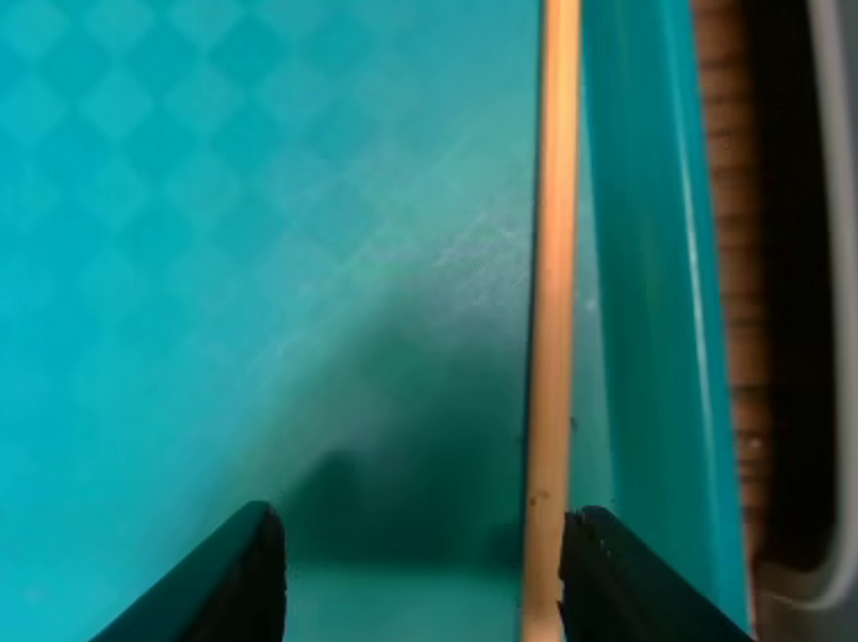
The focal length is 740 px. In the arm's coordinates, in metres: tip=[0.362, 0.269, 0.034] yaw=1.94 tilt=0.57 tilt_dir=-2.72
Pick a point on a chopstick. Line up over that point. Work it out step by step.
Chopstick: at (551, 210)
Where the gripper would land: (428, 501)
Error right in the image: about 0.022 m
Error up in the image: about 0.052 m
Image right, in the arm's axes = (cos(yaw), sin(yaw)) = (cos(1.94), sin(1.94)) = (-0.361, 0.933)
Image up, in the arm's axes = (-sin(yaw), cos(yaw)) = (-0.933, -0.361)
Move = error right * image right + error up * image up = 0.022 * (-0.361, 0.933) + 0.052 * (-0.933, -0.361) = (-0.056, 0.002) m
Goal = tip + move = (0.362, 0.269) + (-0.056, 0.002) = (0.306, 0.271) m
Distance to move = sqrt((-0.056)^2 + 0.002^2) = 0.056 m
Lined up before the move (within 0.02 m)? 0.056 >= 0.02, so no
